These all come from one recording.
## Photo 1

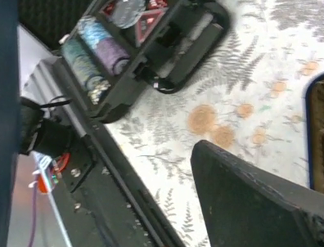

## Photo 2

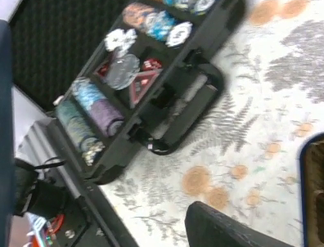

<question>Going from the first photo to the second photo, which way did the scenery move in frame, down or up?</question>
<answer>down</answer>
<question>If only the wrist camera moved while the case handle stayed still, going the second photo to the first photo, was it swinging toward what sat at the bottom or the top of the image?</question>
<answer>the bottom</answer>
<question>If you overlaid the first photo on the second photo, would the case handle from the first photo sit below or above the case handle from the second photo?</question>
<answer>above</answer>
